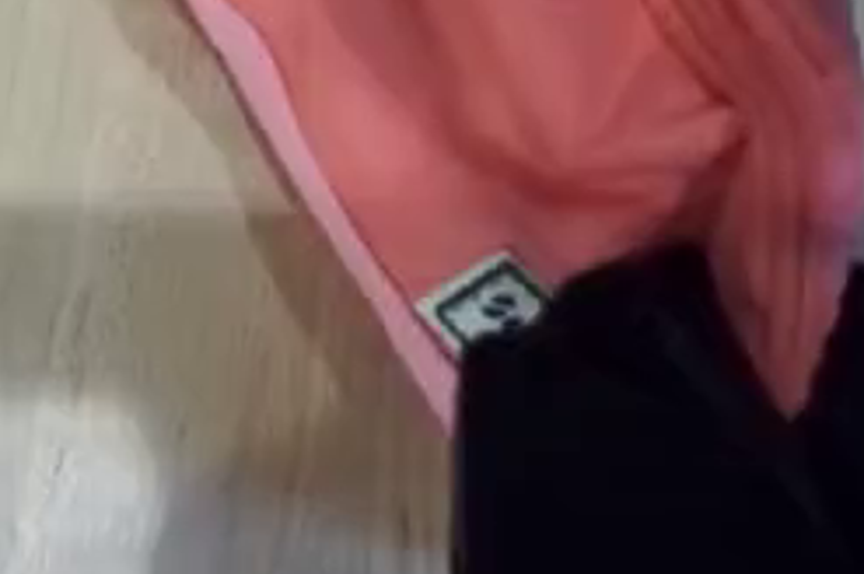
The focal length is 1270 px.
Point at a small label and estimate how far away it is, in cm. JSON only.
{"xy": [491, 299], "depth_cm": 19.4}
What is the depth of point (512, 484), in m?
0.141
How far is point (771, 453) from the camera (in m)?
0.147
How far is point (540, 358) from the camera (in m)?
0.158
